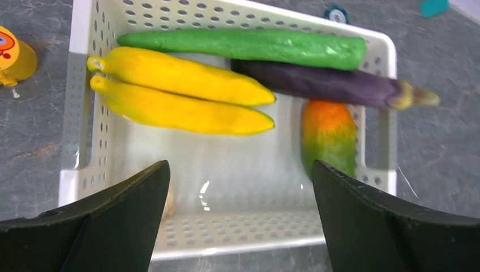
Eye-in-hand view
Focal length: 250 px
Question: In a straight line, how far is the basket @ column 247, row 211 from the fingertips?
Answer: 154 millimeters.

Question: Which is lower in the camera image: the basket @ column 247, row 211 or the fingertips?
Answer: The basket @ column 247, row 211.

